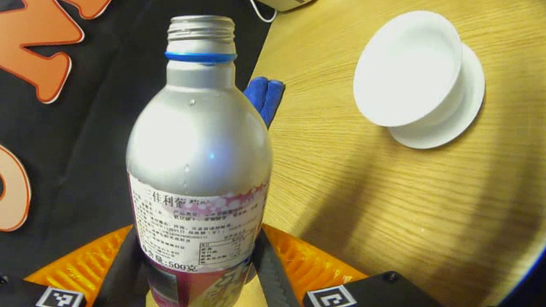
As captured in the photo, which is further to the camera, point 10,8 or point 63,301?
point 10,8

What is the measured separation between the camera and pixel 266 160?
0.331 feet

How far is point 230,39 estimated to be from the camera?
0.290 feet

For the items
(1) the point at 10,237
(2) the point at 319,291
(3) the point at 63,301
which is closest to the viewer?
(3) the point at 63,301

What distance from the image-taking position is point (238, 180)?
8.9cm

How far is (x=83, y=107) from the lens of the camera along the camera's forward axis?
1.242ft

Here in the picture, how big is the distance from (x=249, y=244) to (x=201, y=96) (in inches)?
3.04

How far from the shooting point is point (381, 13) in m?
0.233

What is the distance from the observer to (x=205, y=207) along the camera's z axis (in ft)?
0.288

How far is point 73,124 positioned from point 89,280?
441 millimetres

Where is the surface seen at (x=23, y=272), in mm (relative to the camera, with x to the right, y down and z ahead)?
(-548, 374, 348)

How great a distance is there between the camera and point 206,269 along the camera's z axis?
10.3 cm

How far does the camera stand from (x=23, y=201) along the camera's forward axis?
34.2 cm

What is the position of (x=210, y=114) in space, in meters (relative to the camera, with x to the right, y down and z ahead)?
(-0.021, -0.015, 0.087)

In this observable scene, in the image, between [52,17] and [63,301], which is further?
[52,17]

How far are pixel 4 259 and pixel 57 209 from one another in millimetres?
261

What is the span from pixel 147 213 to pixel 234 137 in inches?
1.92

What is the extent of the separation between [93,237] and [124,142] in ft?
0.850

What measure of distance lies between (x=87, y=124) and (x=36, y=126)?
0.108 meters

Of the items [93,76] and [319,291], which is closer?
[319,291]

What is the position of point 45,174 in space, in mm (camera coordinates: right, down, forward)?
(-432, 64, 362)

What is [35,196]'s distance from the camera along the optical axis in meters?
0.356

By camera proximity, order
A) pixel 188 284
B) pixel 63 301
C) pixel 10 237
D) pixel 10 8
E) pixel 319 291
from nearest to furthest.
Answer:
pixel 63 301
pixel 319 291
pixel 188 284
pixel 10 8
pixel 10 237
